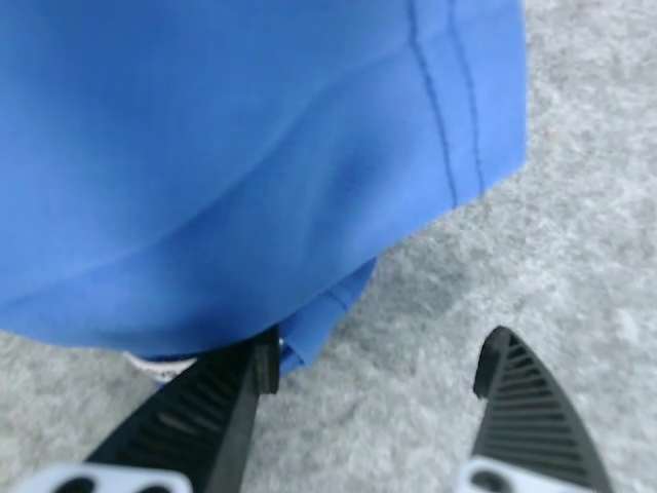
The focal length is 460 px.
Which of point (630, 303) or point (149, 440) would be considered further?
point (630, 303)

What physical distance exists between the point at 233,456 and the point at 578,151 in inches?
5.89

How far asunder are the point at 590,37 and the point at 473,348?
0.411 feet

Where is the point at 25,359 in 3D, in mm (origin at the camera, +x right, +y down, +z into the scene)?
(-108, 43, 170)

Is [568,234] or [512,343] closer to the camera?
[512,343]

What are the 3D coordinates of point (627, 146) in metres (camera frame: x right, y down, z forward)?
(0.107, -0.034, 0.164)

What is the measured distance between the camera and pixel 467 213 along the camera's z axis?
6.45 inches

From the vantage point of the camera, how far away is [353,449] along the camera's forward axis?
14.5 cm

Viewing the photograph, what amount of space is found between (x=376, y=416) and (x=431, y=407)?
0.057 feet

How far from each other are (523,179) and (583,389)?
0.235 ft

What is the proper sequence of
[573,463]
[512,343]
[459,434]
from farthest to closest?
[459,434] > [512,343] > [573,463]

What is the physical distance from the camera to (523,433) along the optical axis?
83 mm

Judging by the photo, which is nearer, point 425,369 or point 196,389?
point 196,389

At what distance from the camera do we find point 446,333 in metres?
0.15

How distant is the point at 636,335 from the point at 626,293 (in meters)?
0.01

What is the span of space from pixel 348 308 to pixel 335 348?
0.01 meters

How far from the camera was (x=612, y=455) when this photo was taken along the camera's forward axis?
139 mm

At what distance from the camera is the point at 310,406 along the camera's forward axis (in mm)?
151

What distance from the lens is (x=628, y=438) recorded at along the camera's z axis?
5.53 inches

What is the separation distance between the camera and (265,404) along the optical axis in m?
0.15

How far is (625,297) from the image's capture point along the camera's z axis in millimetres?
151

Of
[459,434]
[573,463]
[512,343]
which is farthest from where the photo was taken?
[459,434]

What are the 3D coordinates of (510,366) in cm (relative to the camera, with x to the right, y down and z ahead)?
(4.1, 2.7, 10.1)
